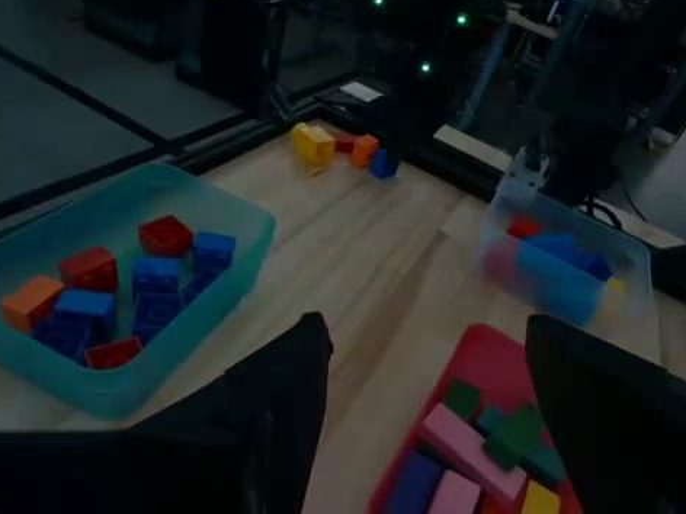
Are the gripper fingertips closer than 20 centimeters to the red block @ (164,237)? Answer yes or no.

No.

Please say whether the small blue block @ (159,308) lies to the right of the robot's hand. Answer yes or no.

No.

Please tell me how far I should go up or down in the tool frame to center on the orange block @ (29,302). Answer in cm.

Down by 7.5 centimeters.

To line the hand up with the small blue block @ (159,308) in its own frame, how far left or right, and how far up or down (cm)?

Left by 17.7 centimeters, down by 9.4 centimeters.

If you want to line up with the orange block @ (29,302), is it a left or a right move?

Left.

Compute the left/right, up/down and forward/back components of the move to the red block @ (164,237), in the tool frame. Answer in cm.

Left by 19.8 centimeters, down by 6.2 centimeters, forward by 27.5 centimeters.

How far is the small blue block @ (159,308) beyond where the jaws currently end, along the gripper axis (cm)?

Around 20.7 centimeters.

